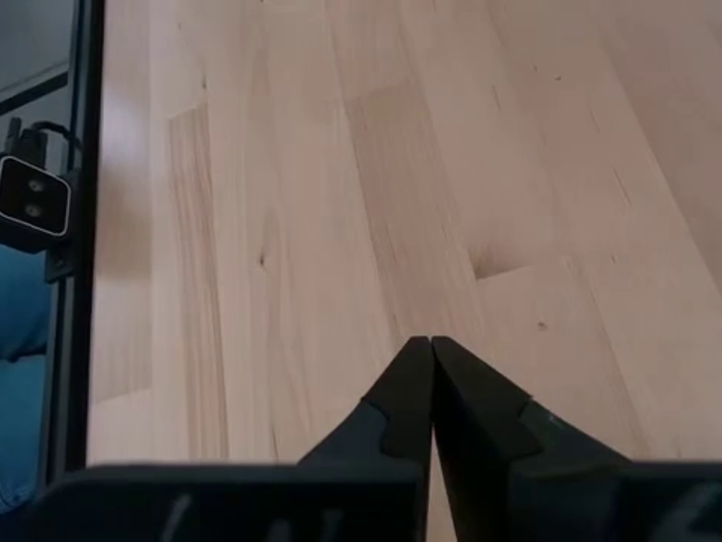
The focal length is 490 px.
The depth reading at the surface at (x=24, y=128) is 332 millimeters.
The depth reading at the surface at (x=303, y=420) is 239 millimeters.
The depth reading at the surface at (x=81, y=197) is 341 millimeters.
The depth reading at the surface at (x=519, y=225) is 230 millimeters.
